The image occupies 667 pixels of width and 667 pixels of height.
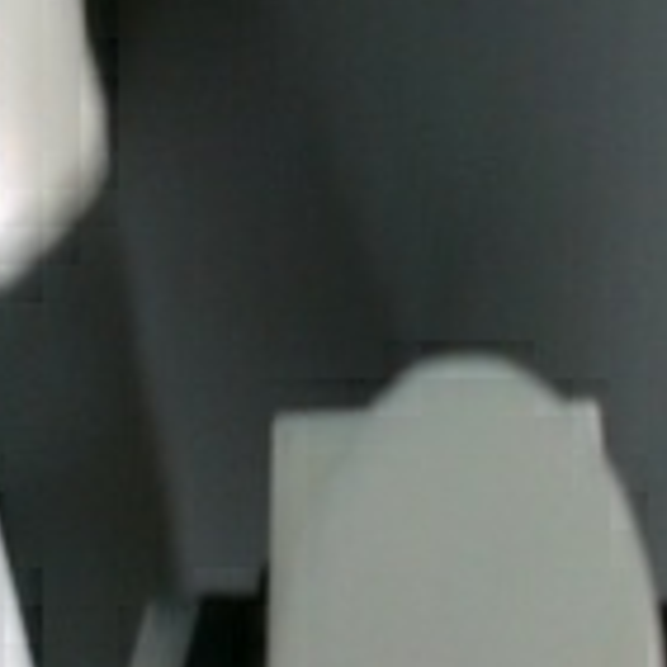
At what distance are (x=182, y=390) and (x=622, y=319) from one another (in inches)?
3.21

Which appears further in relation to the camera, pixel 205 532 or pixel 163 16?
pixel 205 532

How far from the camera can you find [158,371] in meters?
0.143

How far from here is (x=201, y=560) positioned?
0.500ft

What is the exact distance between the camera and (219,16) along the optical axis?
12.5 centimetres

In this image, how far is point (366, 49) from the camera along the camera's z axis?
0.407ft

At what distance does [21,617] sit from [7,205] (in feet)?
0.199

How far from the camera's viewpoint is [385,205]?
0.131m

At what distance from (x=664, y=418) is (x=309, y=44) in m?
0.076

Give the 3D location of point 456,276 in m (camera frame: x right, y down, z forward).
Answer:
(0.022, -0.006, 0.133)

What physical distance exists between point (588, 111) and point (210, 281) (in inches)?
2.71

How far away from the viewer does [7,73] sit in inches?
4.55

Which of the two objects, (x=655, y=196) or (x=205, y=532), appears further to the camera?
(x=205, y=532)

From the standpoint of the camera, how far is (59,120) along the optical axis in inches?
4.76

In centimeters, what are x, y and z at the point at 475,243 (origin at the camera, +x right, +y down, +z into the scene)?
(2.5, -0.9, 13.1)

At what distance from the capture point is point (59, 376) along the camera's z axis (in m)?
0.144

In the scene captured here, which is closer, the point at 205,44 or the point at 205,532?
the point at 205,44

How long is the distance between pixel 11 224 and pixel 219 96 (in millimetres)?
34

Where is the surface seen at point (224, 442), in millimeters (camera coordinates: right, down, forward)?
(-21, 12, 145)

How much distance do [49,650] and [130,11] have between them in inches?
3.11

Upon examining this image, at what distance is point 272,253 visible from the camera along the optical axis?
13.5 cm
